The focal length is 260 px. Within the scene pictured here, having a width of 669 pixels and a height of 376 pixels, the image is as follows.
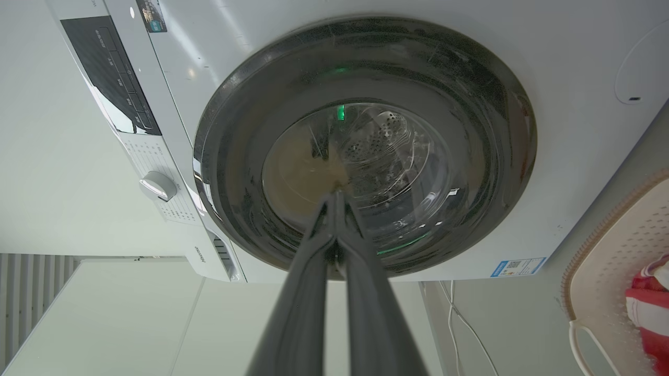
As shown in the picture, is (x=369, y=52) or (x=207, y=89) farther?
(x=207, y=89)

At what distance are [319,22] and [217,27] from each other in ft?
0.377

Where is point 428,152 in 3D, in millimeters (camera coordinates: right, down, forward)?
(144, -49, 385)

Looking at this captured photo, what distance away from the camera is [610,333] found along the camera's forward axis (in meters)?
0.370

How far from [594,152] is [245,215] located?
0.577 meters

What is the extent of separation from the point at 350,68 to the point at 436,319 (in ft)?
4.601

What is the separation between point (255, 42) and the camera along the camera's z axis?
0.291 meters

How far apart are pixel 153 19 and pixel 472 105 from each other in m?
0.407

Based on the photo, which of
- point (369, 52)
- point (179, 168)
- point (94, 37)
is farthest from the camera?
point (179, 168)

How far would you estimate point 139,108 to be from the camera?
391 millimetres

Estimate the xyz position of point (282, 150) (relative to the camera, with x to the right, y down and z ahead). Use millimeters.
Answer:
(-73, -51, 384)

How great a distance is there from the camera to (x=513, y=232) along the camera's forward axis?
1.639 ft

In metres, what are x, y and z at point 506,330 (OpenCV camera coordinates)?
(0.533, 0.443, 0.761)

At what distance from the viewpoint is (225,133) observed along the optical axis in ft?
1.088

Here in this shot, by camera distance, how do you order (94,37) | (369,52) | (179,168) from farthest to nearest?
(179,168) > (94,37) > (369,52)

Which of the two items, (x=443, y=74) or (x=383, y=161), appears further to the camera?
(x=383, y=161)

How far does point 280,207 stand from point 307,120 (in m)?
0.176

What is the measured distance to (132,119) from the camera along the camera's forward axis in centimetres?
40.4

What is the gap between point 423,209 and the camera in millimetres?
462

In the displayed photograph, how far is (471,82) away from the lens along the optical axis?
29.4cm

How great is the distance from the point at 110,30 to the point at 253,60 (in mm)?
220

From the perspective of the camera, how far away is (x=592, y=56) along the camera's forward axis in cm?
30.7

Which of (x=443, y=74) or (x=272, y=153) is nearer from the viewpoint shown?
(x=443, y=74)
